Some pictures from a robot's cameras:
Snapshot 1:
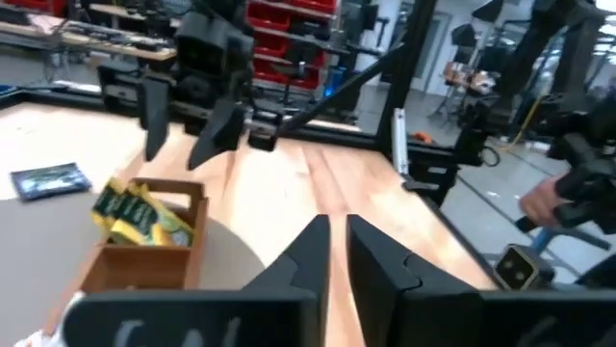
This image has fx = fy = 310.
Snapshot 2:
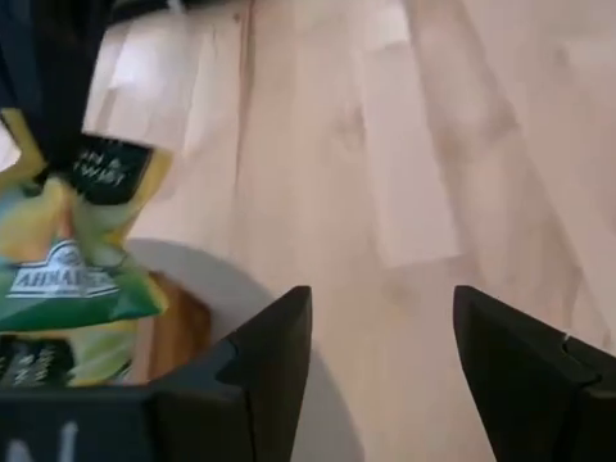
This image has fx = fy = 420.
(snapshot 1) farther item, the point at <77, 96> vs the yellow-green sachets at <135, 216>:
The point at <77, 96>.
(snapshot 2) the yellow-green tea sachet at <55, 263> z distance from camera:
5.1 inches.
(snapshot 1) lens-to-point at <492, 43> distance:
176.2 inches.
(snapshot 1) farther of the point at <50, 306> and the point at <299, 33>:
The point at <299, 33>.
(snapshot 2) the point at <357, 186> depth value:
9.9 inches.
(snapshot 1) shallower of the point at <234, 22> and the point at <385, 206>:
The point at <234, 22>.
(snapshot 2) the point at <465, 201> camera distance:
8.8 inches.
